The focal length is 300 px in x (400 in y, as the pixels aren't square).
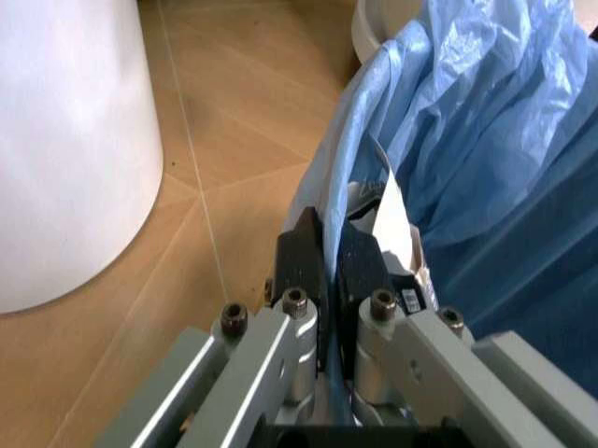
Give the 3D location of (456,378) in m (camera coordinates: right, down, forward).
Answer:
(0.033, 0.024, 0.061)

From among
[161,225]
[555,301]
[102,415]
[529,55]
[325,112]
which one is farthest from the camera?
[325,112]

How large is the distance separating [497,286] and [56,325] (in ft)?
1.526

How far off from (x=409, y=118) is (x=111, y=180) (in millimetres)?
327

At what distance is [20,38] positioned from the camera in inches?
8.17

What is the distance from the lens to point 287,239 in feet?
0.366

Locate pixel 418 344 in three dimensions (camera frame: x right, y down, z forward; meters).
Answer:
(0.029, 0.021, 0.071)

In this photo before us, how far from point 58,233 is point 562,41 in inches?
16.92

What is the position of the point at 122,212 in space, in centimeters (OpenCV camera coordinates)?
(-22.3, -1.2, 38.7)

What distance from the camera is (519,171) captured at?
17.8 centimetres

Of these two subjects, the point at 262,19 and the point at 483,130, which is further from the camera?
the point at 262,19

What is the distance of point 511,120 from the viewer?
17.0 cm

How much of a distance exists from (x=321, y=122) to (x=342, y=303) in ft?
1.776

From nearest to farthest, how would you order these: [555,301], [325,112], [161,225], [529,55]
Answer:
[529,55] < [555,301] < [161,225] < [325,112]

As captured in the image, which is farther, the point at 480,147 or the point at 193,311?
the point at 193,311

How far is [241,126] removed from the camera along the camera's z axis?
564 mm

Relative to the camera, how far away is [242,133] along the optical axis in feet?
1.832

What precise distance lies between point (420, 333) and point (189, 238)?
1.392 ft

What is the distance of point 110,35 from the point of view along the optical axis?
279 mm

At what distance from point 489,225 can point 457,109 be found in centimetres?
6.8

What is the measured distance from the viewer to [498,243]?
0.216m

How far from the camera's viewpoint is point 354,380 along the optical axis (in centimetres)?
9.6

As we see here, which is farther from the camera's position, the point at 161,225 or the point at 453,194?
the point at 161,225
